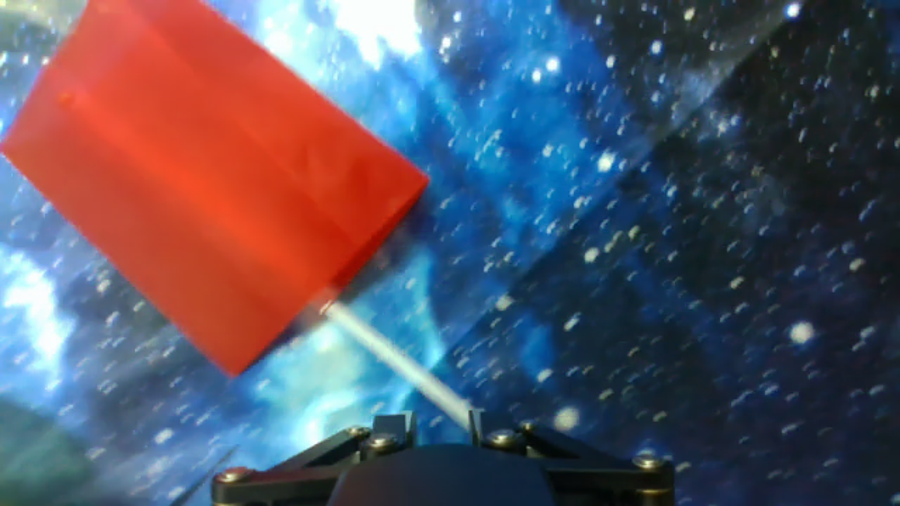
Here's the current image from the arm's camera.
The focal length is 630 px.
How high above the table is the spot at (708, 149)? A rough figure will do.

It's 0 centimeters up.

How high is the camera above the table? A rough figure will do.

The camera is at 28 centimeters.

